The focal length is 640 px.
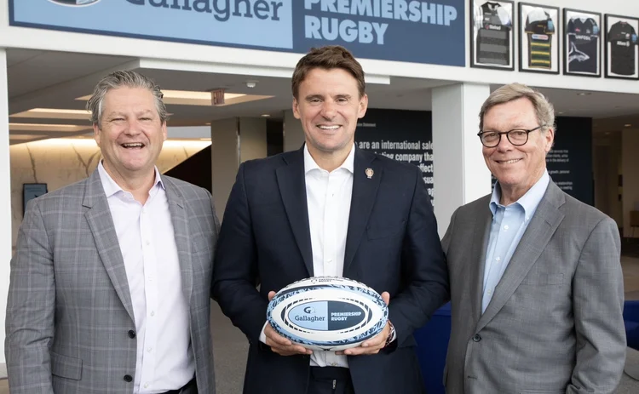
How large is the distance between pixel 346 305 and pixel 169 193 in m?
0.69

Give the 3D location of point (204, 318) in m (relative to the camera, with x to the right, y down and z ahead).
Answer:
(-0.36, 0.38, 2.01)

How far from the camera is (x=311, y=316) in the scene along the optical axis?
5.70 ft

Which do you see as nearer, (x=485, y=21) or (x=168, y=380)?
(x=168, y=380)

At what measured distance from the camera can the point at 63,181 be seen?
14.8 m

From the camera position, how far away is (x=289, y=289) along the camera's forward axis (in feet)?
5.78

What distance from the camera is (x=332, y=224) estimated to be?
1.95 meters

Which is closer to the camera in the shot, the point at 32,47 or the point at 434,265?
the point at 434,265

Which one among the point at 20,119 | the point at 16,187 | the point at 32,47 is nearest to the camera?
the point at 32,47

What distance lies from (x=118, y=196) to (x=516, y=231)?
1.22 metres

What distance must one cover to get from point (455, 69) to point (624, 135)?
11.1 meters

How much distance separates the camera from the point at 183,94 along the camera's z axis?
8336 millimetres

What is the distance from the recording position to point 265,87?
23.0ft

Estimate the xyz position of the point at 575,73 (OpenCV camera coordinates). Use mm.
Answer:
(3201, -1545, 8023)

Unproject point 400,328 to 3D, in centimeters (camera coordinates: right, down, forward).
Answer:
(24, 39, 188)

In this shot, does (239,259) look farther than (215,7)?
No

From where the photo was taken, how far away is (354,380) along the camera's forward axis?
1.85 metres

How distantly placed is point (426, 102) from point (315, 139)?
739 centimetres

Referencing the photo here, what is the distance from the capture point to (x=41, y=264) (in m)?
1.80

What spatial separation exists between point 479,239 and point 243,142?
354 inches

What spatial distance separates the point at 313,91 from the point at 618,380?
1.18 meters

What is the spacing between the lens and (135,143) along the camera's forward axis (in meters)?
1.87

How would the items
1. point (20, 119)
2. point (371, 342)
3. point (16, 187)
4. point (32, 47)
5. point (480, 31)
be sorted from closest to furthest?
point (371, 342), point (32, 47), point (480, 31), point (20, 119), point (16, 187)
